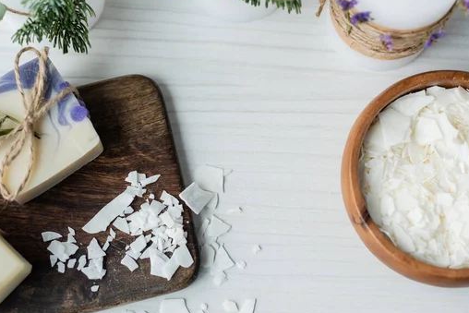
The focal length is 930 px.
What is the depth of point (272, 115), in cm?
62.0
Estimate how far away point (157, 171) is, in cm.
60.1
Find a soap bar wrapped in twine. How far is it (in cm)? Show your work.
Position in the image: (27, 123)
Opposite edges: (3, 197), (47, 47)
Size in the image = √((47 - 3)² + (197 - 47)²) = 156 px
Actual size ≈ 9.5 cm
Distance = focal length · actual size / size in the image = 930 · 9.5 / 156 = 56.6 cm
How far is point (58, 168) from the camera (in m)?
0.575
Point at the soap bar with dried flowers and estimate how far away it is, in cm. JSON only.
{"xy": [50, 130], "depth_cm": 57.7}
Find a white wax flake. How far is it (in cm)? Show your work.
Position in the image: (108, 213)
Opposite edges: (86, 232), (130, 195)
Size in the image = √((130 - 86)² + (232 - 195)²) = 57 px
Actual size ≈ 3.7 cm
Distance = focal length · actual size / size in the image = 930 · 3.7 / 57 = 60.4 cm
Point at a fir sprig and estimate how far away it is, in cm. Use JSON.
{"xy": [60, 9], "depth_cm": 57.2}
